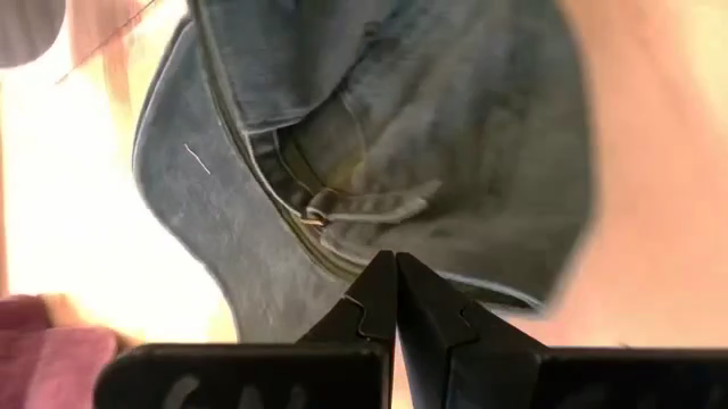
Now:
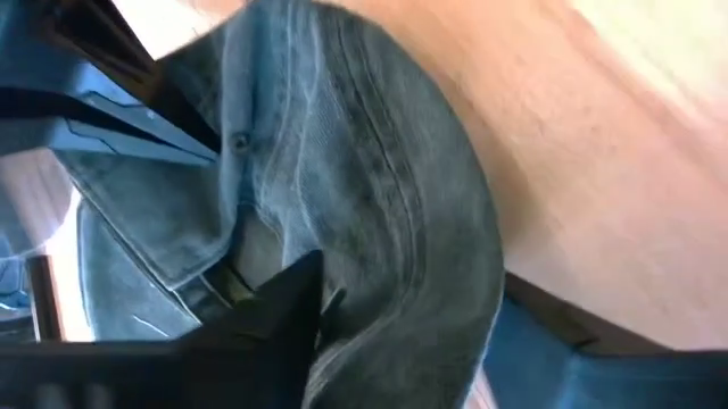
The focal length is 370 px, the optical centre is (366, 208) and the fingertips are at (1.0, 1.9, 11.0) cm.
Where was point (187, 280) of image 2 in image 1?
[262, 130]
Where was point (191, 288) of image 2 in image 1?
[262, 139]
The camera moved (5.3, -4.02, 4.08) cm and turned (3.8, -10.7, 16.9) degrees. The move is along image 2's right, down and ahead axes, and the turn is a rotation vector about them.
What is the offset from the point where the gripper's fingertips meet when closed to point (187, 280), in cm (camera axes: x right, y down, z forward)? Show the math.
Same point in image 1: (262, 130)
Lens distortion: small
Corrected for the turn = (262, 130) rotated by (-3.8, 10.7, -16.9) degrees = (320, 180)
Disparity in x = 320 - 187 = 133 px
Pixels from centre = 320 - 366 = -46 px
Depth = (focal length * move right - pixels from centre * move ahead) / disparity = (370 * 5.3 - (-46) * 4.08) / 133 = (1961 - (-187.68)) / 133 = 2148.68 / 133 = 16.2 cm
Right of the camera = (x - centre x) * depth / focal length = (187 - 366) * 16.2 / 370 = -7.8 cm
Down from the camera = (y - centre y) * depth / focal length = (280 - 208) * 16.2 / 370 = 3.2 cm
Offset = (right, down, depth) - fingertips = (-7.8, 3.2, 16.2) - (1.0, 1.9, 11.0) = (-8.8, 1.3, 5.2) cm
Is that point where the fingertips would close? no
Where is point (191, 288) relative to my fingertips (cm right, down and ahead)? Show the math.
Same point in image 1: (262, 139)
Lens distortion: small
Corrected for the turn = (262, 139) rotated by (-3.8, 10.7, -16.9) degrees = (322, 188)
Disparity in x = 322 - 191 = 131 px
Pixels from centre = 322 - 366 = -44 px
Depth = (focal length * move right - pixels from centre * move ahead) / disparity = (370 * 5.3 - (-44) * 4.08) / 131 = (1961 - (-179.52)) / 131 = 2140.52 / 131 = 16.3 cm
Right of the camera = (x - centre x) * depth / focal length = (191 - 366) * 16.3 / 370 = -7.7 cm
Down from the camera = (y - centre y) * depth / focal length = (288 - 208) * 16.3 / 370 = 3.5 cm
Offset = (right, down, depth) - fingertips = (-7.7, 3.5, 16.3) - (1.0, 1.9, 11.0) = (-8.7, 1.6, 5.3) cm
Is that point where the fingertips would close? no
